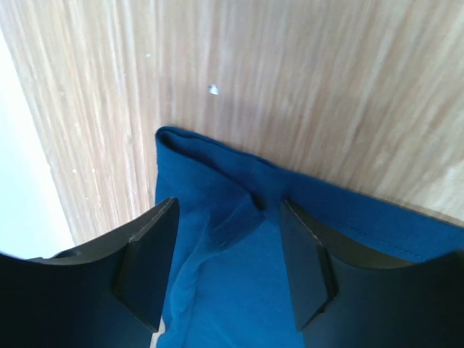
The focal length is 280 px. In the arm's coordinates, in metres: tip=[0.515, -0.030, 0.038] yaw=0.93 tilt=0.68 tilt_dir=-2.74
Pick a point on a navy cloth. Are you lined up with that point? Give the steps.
Navy cloth: at (228, 295)
Going straight down, the gripper lands at: (242, 195)
Error right in the picture ≈ -0.013 m
Error up in the picture ≈ -0.106 m
Picture right, in the arm's axes = (cos(yaw), sin(yaw)) = (cos(0.93), sin(0.93)) = (0.598, 0.802)
Picture up, in the arm's axes = (-sin(yaw), cos(yaw)) = (-0.802, 0.598)
Move = error right · picture right + error up · picture up = -0.013 · (0.598, 0.802) + (-0.106) · (-0.802, 0.598) = (0.077, -0.074) m
Target = tip + move = (0.515, -0.030) + (0.077, -0.074) = (0.592, -0.104) m
Distance to move = √(0.077² + (-0.074)²) = 0.107 m
Lined up (within 0.02 m)? 0.107 ≥ 0.02, so no
